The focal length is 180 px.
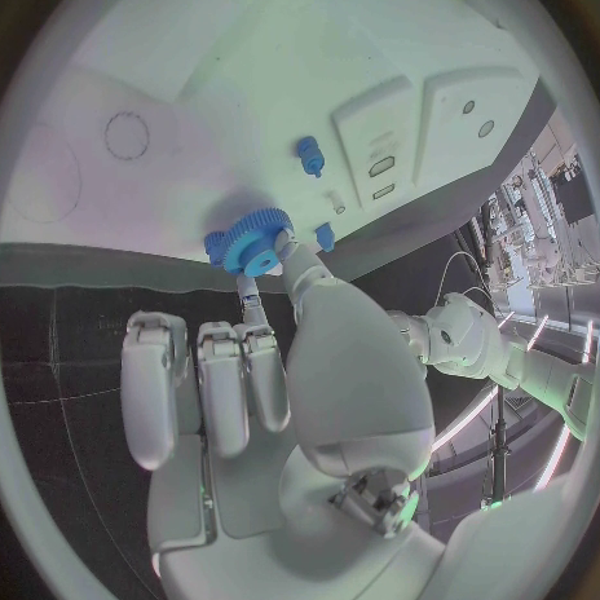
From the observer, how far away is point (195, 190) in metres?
0.093

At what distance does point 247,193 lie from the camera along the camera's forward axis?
0.116m

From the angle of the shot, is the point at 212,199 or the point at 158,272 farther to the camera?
the point at 158,272

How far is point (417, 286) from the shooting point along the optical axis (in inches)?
23.07

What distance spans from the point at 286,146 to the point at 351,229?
165 millimetres

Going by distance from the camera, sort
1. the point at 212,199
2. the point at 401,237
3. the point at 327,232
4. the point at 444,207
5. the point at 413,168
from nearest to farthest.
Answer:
the point at 212,199 → the point at 413,168 → the point at 327,232 → the point at 444,207 → the point at 401,237

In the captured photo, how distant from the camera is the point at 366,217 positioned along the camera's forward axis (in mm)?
214

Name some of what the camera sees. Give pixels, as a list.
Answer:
- gear [252, 241]

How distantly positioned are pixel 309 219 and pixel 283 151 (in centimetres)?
8.6

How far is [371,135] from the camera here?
0.091 metres

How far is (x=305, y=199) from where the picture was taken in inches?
5.77

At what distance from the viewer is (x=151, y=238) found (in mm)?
107

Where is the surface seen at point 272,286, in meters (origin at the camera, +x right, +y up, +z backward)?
(-0.057, 0.022, -0.352)

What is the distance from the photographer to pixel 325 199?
0.512 ft

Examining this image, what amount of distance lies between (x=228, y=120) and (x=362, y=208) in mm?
161

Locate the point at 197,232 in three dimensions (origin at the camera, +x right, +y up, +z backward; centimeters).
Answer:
(-8.7, 4.7, -12.8)

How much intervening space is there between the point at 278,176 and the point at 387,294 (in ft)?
2.095

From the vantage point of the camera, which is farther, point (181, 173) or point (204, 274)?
point (204, 274)
